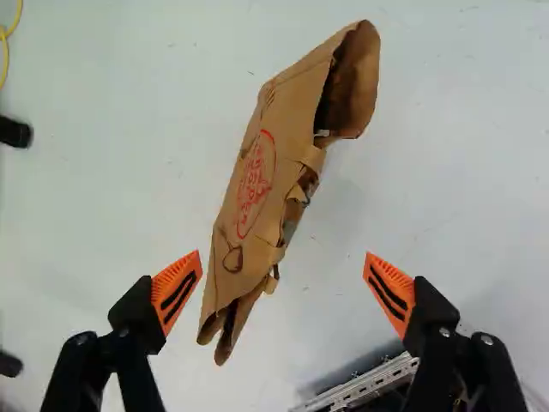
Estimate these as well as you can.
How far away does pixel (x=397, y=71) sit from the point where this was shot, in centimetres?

About 45.3 centimetres

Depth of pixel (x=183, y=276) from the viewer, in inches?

About 5.8 inches

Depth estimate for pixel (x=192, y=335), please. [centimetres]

About 63.0 centimetres

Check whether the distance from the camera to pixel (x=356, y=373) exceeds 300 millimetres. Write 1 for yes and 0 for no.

1

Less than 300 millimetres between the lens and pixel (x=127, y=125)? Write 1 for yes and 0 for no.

0

